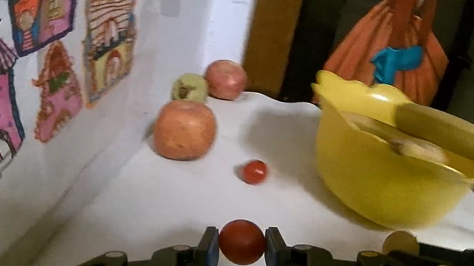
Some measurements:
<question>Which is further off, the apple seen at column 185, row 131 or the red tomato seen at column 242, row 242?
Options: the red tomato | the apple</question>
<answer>the apple</answer>
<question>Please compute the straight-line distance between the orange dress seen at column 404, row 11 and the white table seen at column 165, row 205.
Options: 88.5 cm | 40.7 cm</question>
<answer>88.5 cm</answer>
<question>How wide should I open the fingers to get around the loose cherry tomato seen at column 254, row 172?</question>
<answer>2.7 cm</answer>
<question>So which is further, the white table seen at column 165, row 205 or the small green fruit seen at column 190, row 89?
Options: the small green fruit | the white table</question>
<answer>the small green fruit</answer>
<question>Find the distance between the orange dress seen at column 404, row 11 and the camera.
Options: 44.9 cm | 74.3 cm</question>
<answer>74.3 cm</answer>
